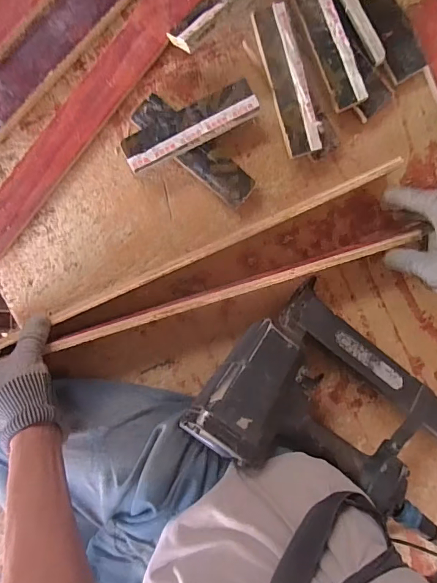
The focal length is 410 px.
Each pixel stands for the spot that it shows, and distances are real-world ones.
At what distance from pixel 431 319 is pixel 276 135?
31.5cm

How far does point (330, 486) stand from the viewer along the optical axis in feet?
1.366

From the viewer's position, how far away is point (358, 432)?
55.4 cm

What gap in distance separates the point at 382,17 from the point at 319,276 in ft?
1.001

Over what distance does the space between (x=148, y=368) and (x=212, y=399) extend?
14.7 cm

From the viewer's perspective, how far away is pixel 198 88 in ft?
1.644

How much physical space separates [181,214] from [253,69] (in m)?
0.191

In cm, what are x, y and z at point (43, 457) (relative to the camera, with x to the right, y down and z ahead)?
(-15.8, 15.0, 36.3)

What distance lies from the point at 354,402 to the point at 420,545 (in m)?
0.235

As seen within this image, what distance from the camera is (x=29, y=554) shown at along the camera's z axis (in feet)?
1.027

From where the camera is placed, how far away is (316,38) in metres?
0.480

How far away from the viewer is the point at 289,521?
380mm

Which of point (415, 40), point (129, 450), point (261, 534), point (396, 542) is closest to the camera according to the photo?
point (261, 534)

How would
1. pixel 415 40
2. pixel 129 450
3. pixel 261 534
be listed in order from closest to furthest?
pixel 261 534, pixel 129 450, pixel 415 40

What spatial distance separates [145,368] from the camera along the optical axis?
0.536 m

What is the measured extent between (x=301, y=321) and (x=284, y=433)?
13.0 centimetres

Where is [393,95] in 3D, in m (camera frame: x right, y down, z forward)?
(0.213, -0.236, 0.507)

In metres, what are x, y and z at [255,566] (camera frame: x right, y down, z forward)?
(0.032, 0.242, 0.354)

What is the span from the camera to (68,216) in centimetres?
50.8

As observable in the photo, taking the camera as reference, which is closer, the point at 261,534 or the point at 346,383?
the point at 261,534

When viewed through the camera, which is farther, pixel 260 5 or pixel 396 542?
pixel 396 542

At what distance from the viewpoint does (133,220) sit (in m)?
0.511

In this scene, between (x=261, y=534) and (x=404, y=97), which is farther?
(x=404, y=97)
